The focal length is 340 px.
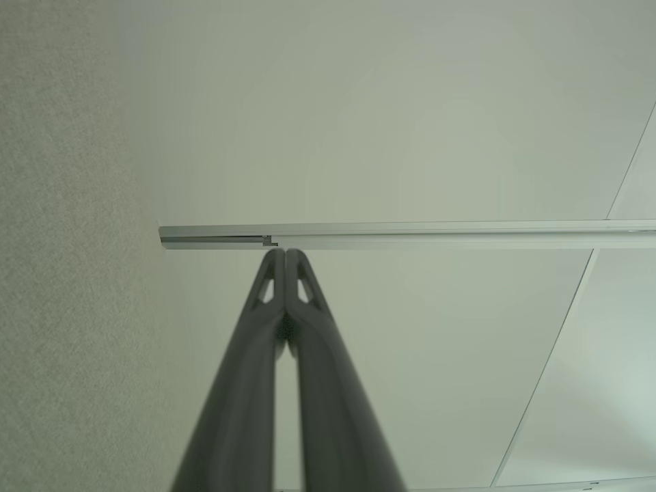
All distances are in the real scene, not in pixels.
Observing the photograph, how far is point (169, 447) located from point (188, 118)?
54.3cm

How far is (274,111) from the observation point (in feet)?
2.05

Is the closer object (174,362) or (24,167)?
(24,167)

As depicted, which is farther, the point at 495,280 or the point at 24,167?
the point at 495,280

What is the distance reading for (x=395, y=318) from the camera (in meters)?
0.90

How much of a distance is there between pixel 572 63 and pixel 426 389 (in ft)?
2.72

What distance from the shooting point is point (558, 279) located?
0.83 metres

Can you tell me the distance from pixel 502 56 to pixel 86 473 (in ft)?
2.70

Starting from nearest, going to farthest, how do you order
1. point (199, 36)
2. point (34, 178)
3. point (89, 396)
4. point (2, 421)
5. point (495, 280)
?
point (2, 421)
point (34, 178)
point (89, 396)
point (199, 36)
point (495, 280)

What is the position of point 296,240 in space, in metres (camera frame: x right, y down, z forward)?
(-0.072, -0.013, 0.761)

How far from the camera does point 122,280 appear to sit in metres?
0.30

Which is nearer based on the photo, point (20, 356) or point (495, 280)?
point (20, 356)

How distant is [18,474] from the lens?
0.17 metres

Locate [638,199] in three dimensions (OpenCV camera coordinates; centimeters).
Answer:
(65.6, -9.8, 74.8)

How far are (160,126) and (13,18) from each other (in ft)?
1.54

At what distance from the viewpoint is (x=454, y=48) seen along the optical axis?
608 millimetres

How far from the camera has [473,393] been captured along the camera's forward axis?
1.02 metres

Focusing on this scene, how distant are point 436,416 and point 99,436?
0.99 metres

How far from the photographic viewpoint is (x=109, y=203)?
11.05 inches

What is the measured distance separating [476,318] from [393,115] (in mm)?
570

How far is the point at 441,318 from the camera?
2.982 ft

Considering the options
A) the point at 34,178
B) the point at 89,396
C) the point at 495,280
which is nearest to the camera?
the point at 34,178

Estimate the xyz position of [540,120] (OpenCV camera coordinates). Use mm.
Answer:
(420, -249, 690)
